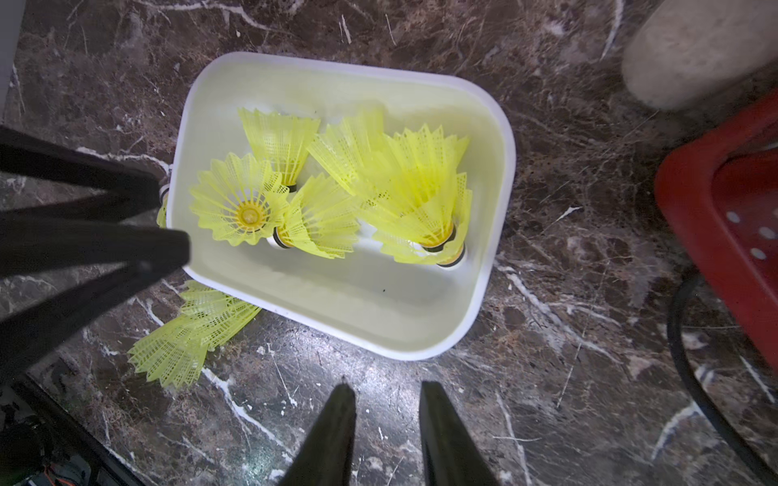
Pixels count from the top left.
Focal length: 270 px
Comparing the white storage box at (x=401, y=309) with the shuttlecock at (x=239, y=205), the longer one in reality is the white storage box.
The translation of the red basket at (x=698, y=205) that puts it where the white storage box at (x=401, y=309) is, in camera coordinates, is 16.6 centimeters left, 7.3 centimeters down and 7.5 centimeters forward.
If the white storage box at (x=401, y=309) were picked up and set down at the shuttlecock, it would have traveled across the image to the left.
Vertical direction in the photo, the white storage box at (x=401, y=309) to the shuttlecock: up.
